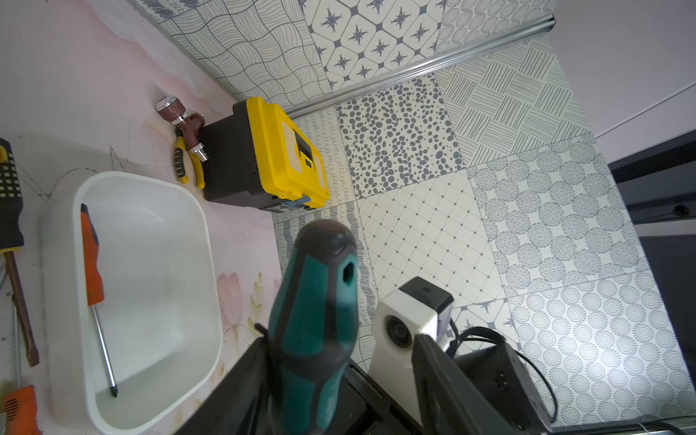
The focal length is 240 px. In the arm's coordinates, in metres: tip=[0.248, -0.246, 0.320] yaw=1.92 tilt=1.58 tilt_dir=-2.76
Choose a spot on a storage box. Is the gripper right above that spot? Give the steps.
Storage box: at (161, 282)
Where the gripper would land: left of the picture
Gap right in the picture ~ 0.049 m
Gap up in the picture ~ 0.212 m
Picture right, in the arm's axes = (cos(yaw), sin(yaw)) = (cos(1.92), sin(1.92)) = (-0.342, 0.940)
Picture up, in the arm's axes = (-sin(yaw), cos(yaw)) = (-0.940, -0.342)
Move = gap right * picture right + gap up * picture up = 0.049 * (-0.342, 0.940) + 0.212 * (-0.940, -0.342) = (-0.216, -0.026) m
Target = tip + move = (0.248, -0.246) + (-0.216, -0.026) = (0.032, -0.272) m
Distance to move = sqrt((-0.216)**2 + (-0.026)**2) = 0.218 m
Lined up (within 0.02 m)? 0.218 >= 0.02, so no
